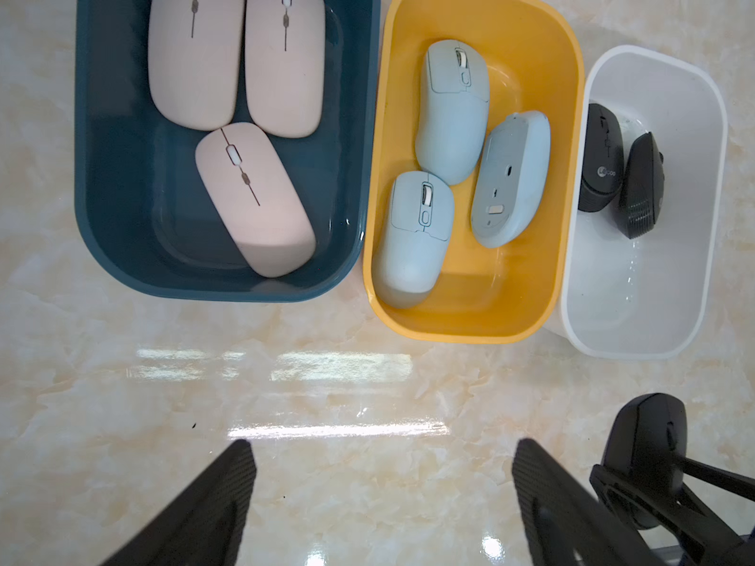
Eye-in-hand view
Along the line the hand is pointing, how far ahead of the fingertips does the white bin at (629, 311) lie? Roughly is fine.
24 cm.
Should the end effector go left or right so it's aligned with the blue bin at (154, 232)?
Left.
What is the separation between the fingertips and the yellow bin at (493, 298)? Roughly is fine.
24 cm.
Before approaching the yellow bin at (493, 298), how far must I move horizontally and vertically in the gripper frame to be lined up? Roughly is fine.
Right: 10 cm; down: 7 cm.
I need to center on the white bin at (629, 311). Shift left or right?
Right.
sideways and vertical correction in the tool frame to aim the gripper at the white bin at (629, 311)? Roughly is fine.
Right: 27 cm; down: 10 cm.
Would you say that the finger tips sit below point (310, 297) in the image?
Yes.
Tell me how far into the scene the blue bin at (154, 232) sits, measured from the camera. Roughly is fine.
24 cm.
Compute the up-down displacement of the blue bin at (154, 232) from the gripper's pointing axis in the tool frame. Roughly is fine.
Up: 1 cm.
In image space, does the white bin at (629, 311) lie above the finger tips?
Yes.
